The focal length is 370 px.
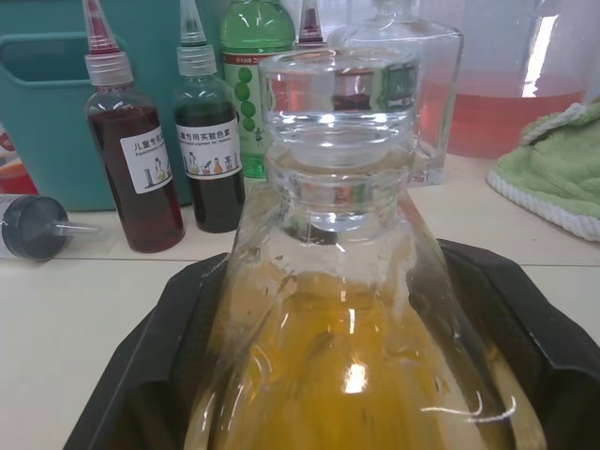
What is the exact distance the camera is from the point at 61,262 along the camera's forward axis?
242mm

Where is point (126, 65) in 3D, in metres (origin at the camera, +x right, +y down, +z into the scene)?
(-0.097, -0.089, 0.205)

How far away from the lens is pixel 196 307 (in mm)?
67

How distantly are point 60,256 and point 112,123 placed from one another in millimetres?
104

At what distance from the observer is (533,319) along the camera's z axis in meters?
0.06

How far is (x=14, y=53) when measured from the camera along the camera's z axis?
230 millimetres

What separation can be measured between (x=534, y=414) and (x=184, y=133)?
22.3cm

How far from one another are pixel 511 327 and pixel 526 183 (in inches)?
10.83

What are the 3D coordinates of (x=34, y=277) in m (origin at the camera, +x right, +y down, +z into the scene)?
(-0.165, 0.034, 0.227)

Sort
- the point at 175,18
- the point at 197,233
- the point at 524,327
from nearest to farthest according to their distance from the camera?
1. the point at 524,327
2. the point at 175,18
3. the point at 197,233

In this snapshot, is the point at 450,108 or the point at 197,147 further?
the point at 450,108

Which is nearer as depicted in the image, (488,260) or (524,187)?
(488,260)

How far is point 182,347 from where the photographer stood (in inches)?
2.39

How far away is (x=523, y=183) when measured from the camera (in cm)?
29.3

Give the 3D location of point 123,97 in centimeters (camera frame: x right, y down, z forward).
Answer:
(-9.9, -7.1, 20.7)

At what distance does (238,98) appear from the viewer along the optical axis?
30.7 centimetres

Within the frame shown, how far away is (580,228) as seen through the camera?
0.766ft

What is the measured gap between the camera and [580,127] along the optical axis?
0.947 ft

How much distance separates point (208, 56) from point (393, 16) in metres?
0.14

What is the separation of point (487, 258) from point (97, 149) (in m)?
0.22

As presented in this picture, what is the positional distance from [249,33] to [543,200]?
0.841 ft

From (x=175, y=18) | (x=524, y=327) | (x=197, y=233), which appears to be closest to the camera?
(x=524, y=327)

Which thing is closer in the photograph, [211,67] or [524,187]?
[211,67]
